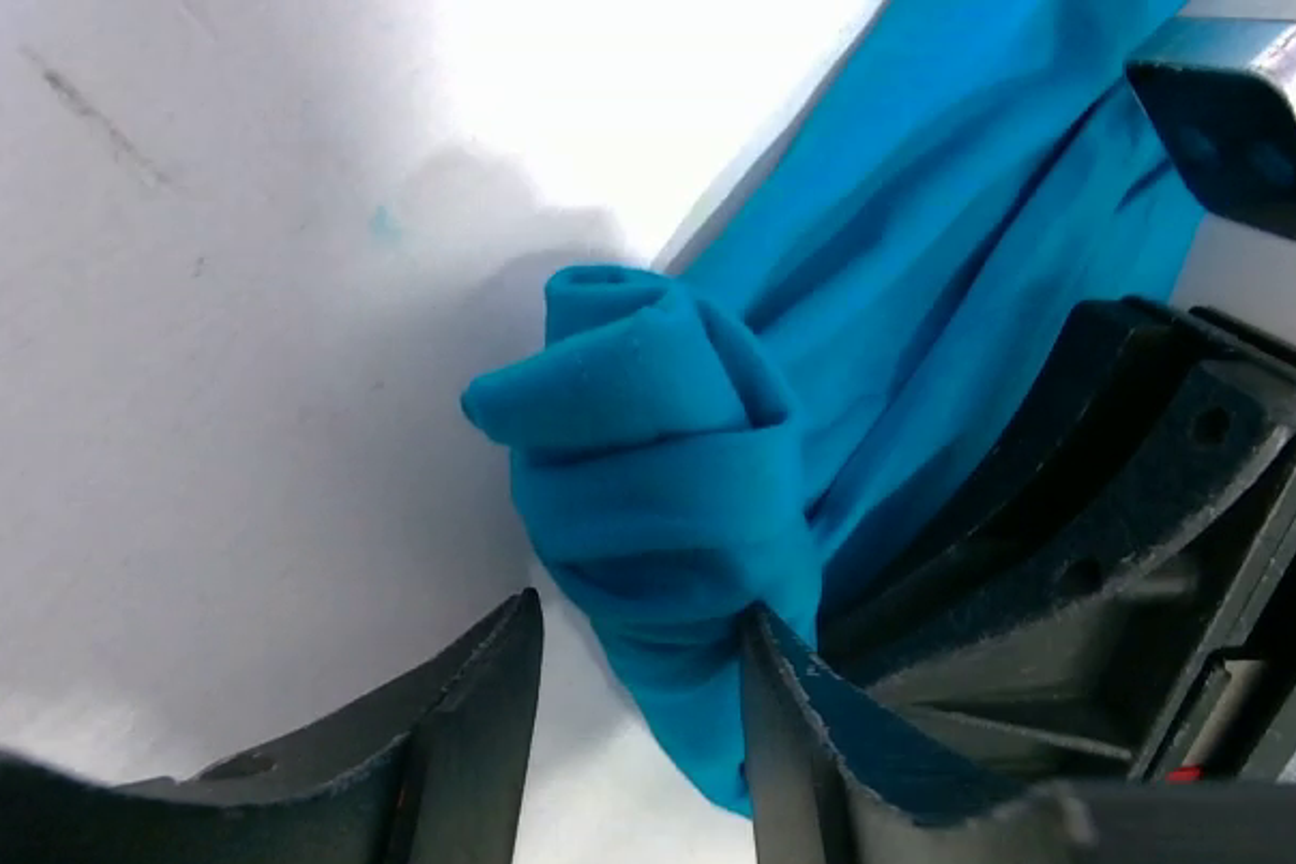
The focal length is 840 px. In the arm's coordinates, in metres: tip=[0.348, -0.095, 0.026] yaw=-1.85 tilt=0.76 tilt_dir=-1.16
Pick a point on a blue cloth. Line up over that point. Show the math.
Blue cloth: pixel (741, 429)
Spot straight below the gripper: (639, 619)
Error right in the picture ≈ 0.012 m
Error up in the picture ≈ 0.037 m
Picture right, in the arm's axes = (cos(yaw), sin(yaw)) = (cos(-1.85), sin(-1.85)) = (-0.276, -0.961)
Picture up, in the arm's axes = (-sin(yaw), cos(yaw)) = (0.961, -0.276)
Move = error right × picture right + error up × picture up = 0.012 × (-0.276, -0.961) + 0.037 × (0.961, -0.276) = (0.032, -0.022) m
New position = tip + move = (0.348, -0.095) + (0.032, -0.022) = (0.380, -0.117) m
Distance to move = √(0.032² + (-0.022)²) = 0.039 m
Lined up already (within 0.02 m)? 0.039 ≥ 0.02, so no
